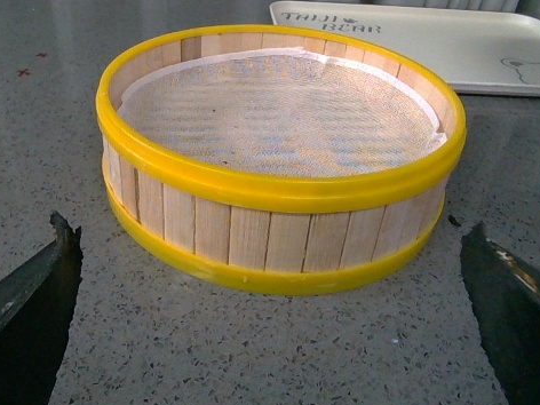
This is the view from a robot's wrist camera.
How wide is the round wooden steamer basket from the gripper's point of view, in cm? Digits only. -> 17.1
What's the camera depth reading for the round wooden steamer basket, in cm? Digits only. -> 20.4
